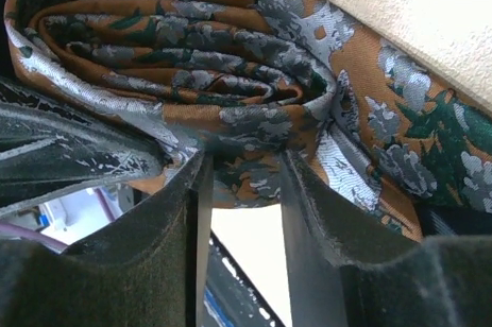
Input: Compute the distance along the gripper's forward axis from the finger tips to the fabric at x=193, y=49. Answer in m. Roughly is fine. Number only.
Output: 0.03
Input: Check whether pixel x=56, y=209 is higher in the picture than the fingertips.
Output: no
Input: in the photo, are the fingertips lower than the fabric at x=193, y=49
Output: yes
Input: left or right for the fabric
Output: left
